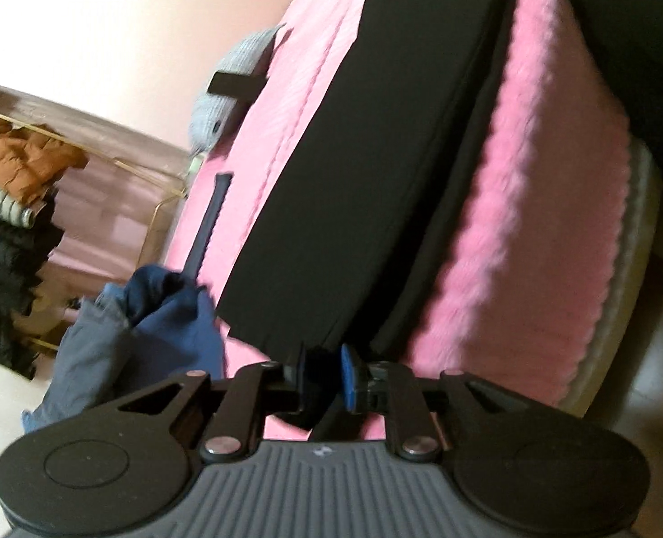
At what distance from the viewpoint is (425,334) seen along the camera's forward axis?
169 millimetres

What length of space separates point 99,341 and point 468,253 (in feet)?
1.522

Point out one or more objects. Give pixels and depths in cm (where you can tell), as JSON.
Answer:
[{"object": "long black garment", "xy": [373, 173]}, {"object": "dark strap", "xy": [208, 223], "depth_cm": 69.4}, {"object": "clothes rack", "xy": [72, 142]}, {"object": "pink fluffy bed", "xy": [544, 232], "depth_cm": 16.7}]

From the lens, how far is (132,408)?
0.238ft

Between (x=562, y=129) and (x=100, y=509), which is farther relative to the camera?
(x=562, y=129)

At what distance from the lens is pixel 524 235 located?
16.0 cm

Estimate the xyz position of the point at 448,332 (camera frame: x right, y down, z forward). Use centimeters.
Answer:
(5.9, 3.2, 16.1)

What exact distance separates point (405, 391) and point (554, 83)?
0.192 meters

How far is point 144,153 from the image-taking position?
1725mm

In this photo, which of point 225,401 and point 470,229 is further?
point 470,229

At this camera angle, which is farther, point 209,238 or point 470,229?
point 209,238

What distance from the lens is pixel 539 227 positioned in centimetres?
16.4

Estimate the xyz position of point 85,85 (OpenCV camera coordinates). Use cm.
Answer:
(-122.2, -92.9, 115.0)

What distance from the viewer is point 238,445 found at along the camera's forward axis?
0.061 metres

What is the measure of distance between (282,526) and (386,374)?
0.215 ft

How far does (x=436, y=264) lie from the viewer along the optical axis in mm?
171

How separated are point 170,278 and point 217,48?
124.4 centimetres

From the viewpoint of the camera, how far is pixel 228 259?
505mm
